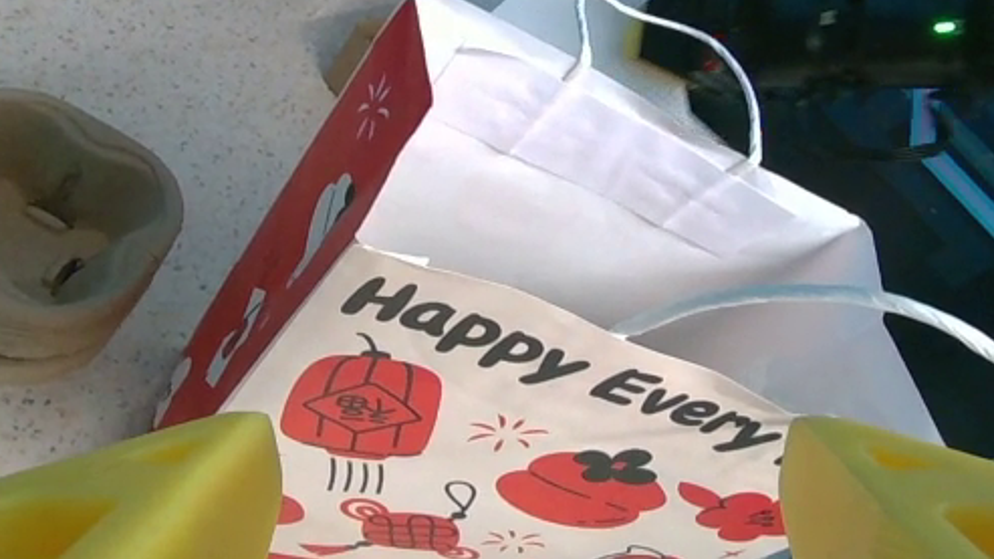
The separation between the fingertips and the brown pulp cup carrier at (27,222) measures 13 in.
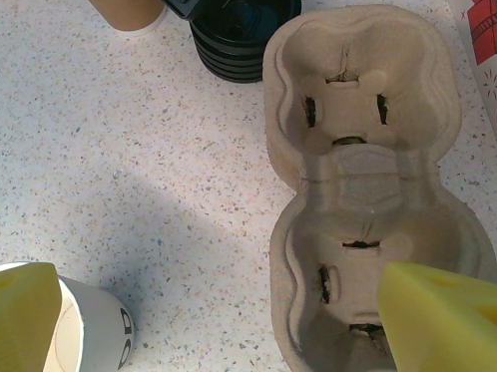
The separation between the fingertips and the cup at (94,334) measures 6 in.
